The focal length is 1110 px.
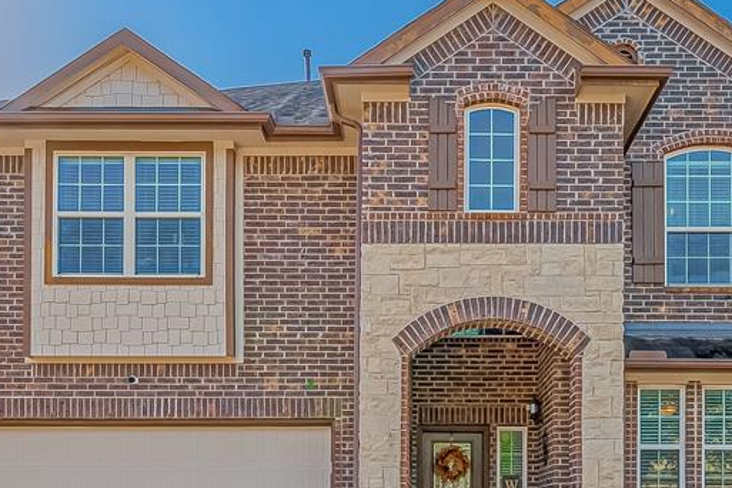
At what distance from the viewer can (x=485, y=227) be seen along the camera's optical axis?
1264 cm

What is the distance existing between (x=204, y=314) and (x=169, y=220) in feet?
4.07

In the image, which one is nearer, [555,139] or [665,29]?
[555,139]

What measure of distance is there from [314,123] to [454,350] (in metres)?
3.58

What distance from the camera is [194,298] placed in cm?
1352

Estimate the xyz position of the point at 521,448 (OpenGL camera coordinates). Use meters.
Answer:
(2.11, -2.78, -14.96)

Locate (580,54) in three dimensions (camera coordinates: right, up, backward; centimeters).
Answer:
(243, 214, -1281)

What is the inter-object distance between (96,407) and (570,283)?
19.6ft

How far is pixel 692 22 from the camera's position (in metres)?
15.0

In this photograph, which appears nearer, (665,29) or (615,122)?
(615,122)

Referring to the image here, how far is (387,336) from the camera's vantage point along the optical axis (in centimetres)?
1243

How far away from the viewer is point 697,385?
1339 cm

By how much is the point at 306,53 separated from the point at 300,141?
5574 millimetres

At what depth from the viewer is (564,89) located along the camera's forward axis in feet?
42.1

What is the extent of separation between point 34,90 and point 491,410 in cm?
714

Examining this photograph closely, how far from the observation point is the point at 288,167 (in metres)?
14.1

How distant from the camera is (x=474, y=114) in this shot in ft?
42.3

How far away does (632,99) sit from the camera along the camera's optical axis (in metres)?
13.1

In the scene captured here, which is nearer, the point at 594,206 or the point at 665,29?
the point at 594,206

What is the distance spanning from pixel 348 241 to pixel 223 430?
2866mm

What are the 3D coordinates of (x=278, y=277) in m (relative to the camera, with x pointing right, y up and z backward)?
(-1.10, -0.43, -13.95)
